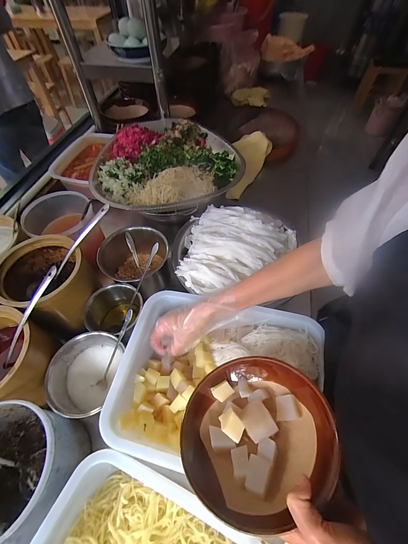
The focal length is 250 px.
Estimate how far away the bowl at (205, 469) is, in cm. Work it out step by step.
Edge pixels: (260, 357), (260, 536)
Real size ~ 23.0 cm
Apparent size = 536 - 357 = 179 px
Distance = focal length * real size / apparent size = 250 * 23.0 / 179 = 32.1 cm
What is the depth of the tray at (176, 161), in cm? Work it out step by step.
Edge pixels: (90, 172), (243, 171)
Real size ~ 41.2 cm
Apparent size = sqrt((243 - 90)**2 + (172 - 171)**2) = 153 px
Distance = focal length * real size / apparent size = 250 * 41.2 / 153 = 67.3 cm
